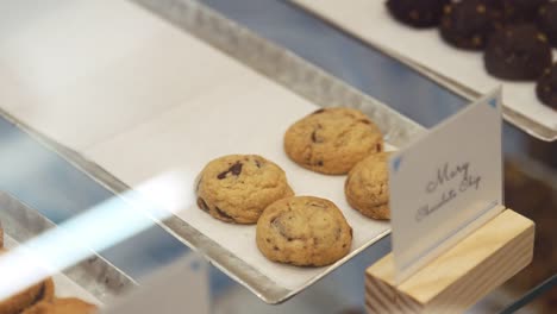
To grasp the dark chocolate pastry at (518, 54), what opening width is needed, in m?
0.053 m
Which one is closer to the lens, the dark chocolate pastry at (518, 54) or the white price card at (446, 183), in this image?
The white price card
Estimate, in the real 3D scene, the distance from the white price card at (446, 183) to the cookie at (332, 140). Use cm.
20.3 cm
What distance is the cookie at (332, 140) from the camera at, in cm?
121.6 cm
